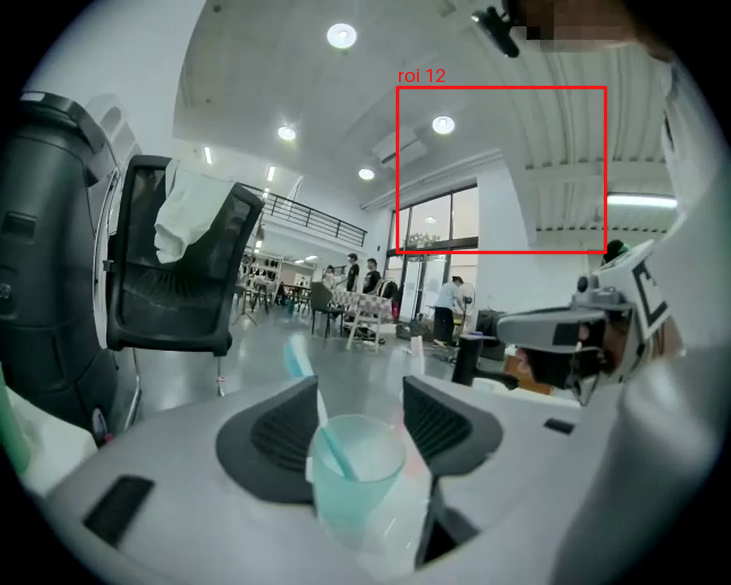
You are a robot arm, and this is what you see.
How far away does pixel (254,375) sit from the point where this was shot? 1.1 m.
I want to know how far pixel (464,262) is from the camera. 4.0 m.
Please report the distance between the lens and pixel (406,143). 3.6 m.
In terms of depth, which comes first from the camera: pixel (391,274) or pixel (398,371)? Pixel (398,371).
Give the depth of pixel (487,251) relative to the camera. 3.3 m.
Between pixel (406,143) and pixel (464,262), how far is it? 3.4 m.
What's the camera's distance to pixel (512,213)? 2.9 m.
